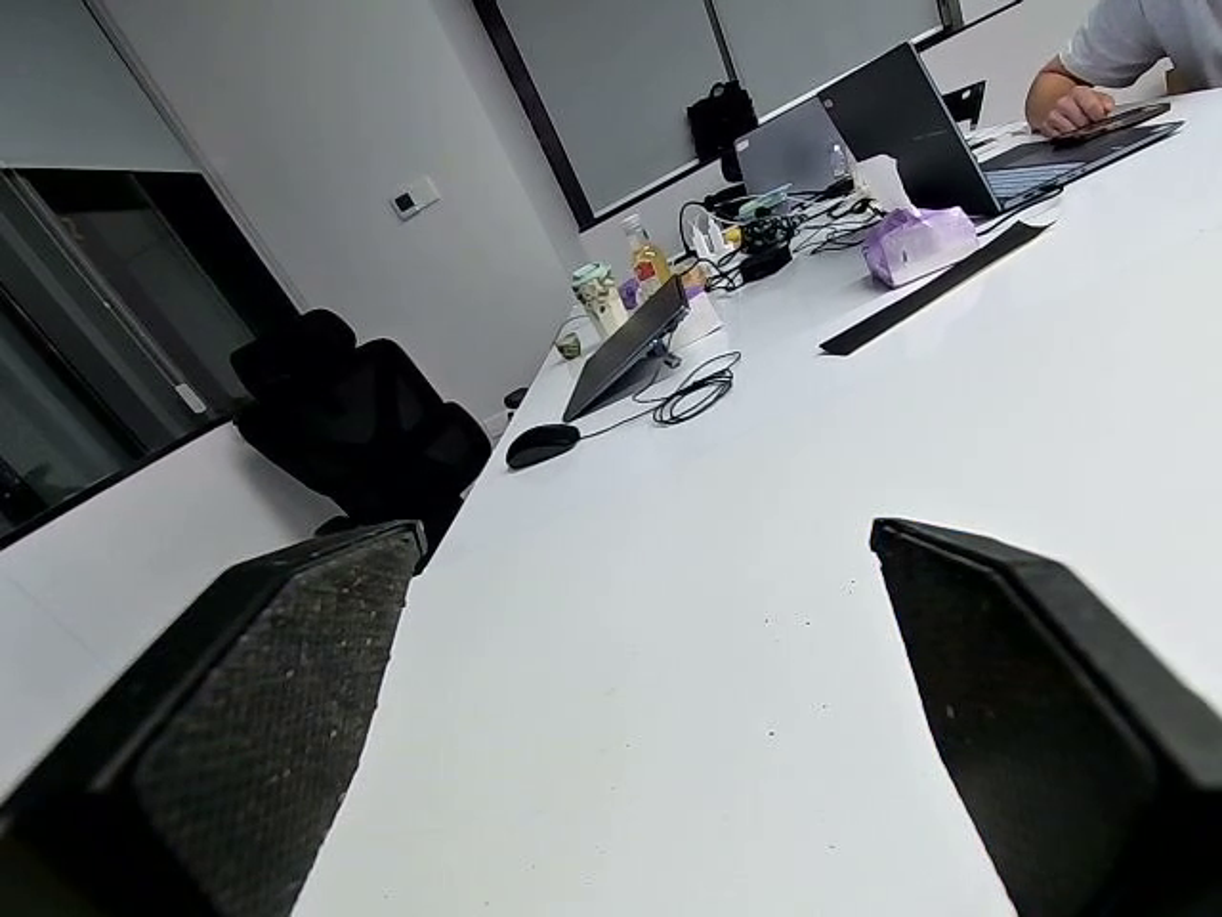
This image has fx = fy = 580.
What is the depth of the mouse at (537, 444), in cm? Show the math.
Actual size ≈ 10.3 cm
Endpoints: (506, 456), (578, 429)
Size in the image = √((578 - 506)² + (456 - 429)²) = 77 px
Distance = focal length · actual size / size in the image = 580 · 10.3 / 77 = 77.6 cm
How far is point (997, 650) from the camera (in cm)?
6.5
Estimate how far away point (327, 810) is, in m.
0.070
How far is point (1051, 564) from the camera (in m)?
0.065
